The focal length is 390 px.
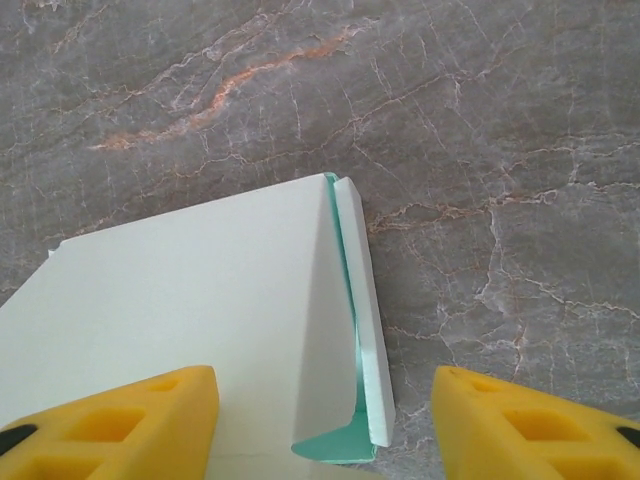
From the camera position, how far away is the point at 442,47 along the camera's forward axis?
0.608 feet

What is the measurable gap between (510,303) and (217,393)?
0.128 meters

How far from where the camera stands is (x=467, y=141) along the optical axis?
17.8 cm

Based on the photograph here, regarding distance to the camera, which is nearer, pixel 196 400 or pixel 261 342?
pixel 196 400

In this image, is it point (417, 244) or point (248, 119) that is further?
point (248, 119)

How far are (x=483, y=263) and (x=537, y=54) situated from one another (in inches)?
3.78

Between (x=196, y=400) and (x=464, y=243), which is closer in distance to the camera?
(x=196, y=400)

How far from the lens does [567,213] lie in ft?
0.534

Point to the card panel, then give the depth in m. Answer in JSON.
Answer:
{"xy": [200, 290], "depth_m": 0.133}

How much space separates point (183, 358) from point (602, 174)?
17.4 centimetres

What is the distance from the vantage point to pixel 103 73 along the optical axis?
0.253m

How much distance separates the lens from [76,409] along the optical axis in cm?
6.9

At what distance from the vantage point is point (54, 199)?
25.7 cm

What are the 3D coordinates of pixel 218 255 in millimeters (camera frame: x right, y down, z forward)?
(-39, 7, 143)

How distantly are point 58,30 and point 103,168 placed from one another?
11.3 cm

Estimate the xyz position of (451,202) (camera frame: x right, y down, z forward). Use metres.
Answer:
(0.058, -0.016, 0.178)

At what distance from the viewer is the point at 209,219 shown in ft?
0.538

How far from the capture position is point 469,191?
17.6cm
